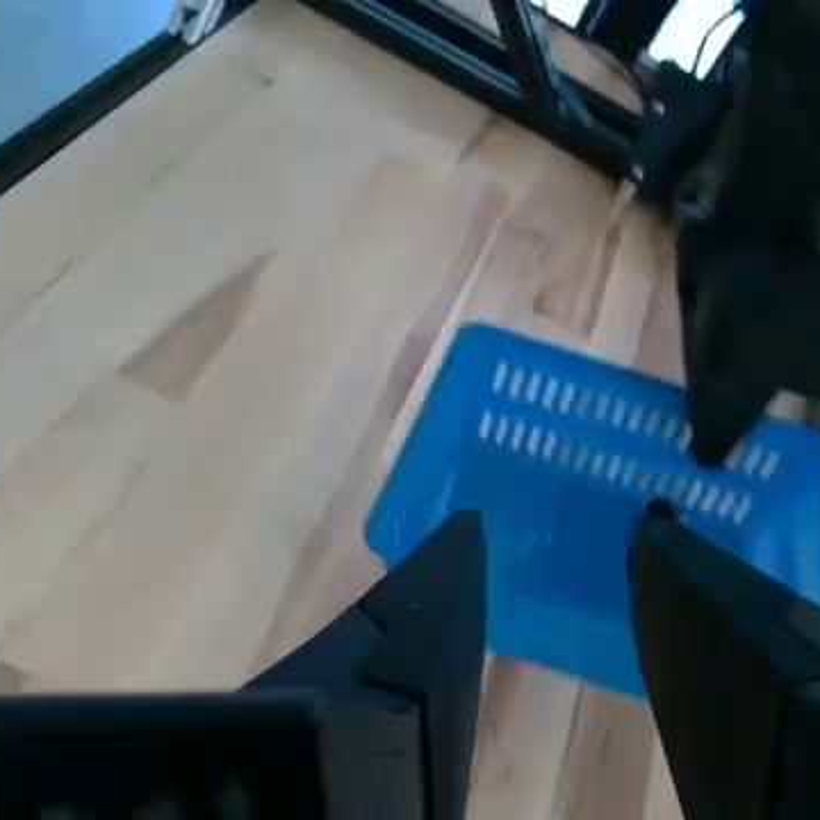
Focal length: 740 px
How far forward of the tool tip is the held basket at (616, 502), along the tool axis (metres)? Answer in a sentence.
Along the gripper's pointing direction, the held basket at (616, 502) lies ahead of the fingertips by 0.164 m.

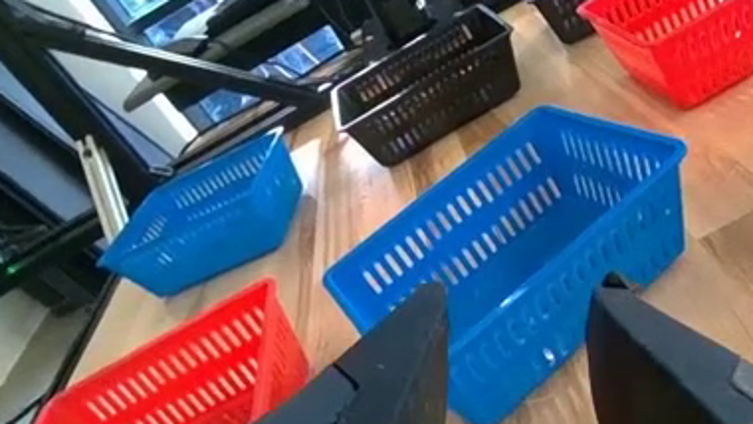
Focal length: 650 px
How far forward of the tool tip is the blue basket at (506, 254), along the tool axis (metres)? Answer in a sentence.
Along the gripper's pointing direction, the blue basket at (506, 254) lies ahead of the fingertips by 0.236 m.

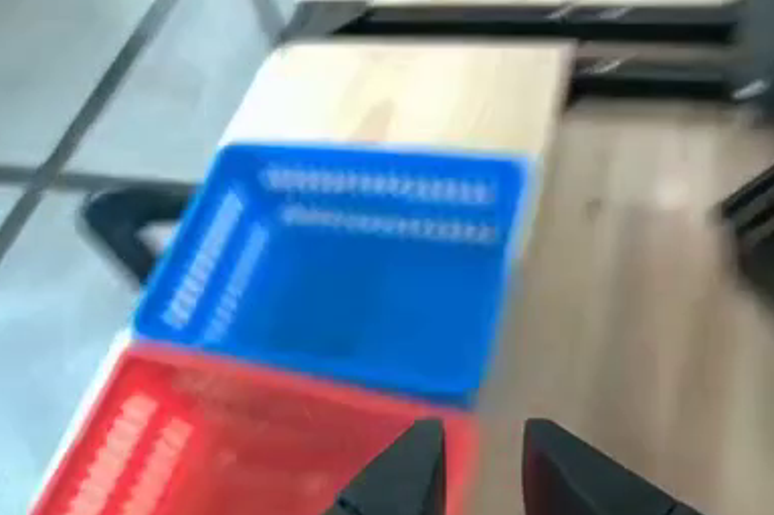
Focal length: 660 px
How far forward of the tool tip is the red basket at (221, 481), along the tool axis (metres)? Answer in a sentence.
Along the gripper's pointing direction, the red basket at (221, 481) lies ahead of the fingertips by 0.161 m.

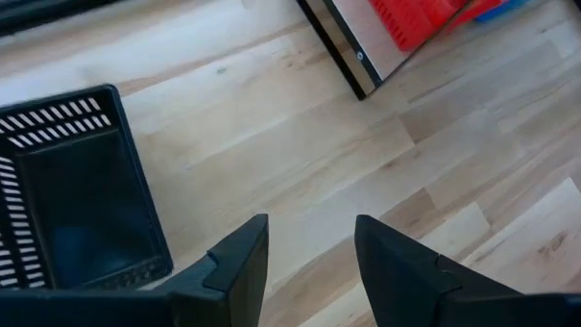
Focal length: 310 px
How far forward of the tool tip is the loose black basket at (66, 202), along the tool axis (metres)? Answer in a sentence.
Along the gripper's pointing direction, the loose black basket at (66, 202) lies ahead of the fingertips by 0.146 m.

